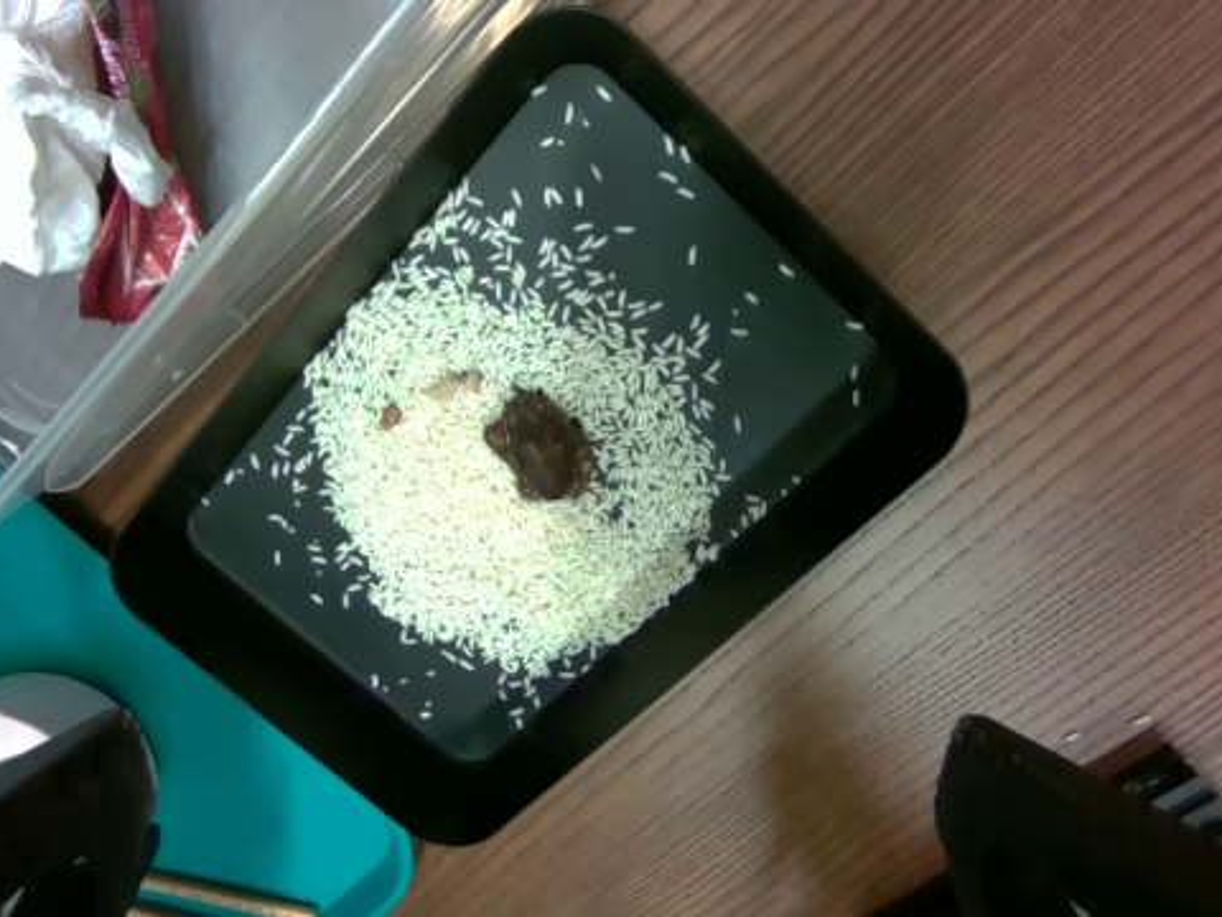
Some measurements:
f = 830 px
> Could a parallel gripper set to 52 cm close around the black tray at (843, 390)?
yep
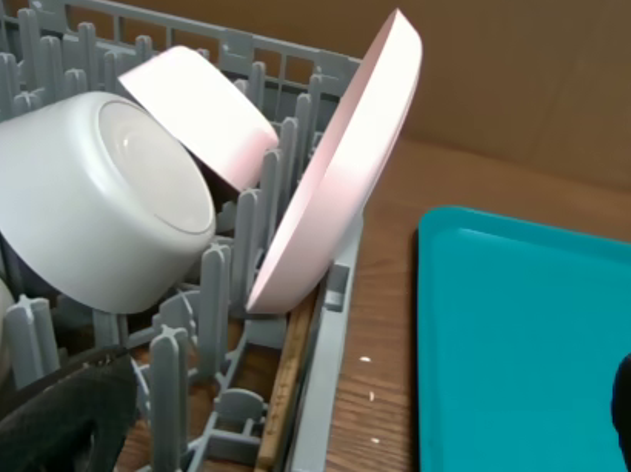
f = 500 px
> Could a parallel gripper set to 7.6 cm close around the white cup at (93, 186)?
nope
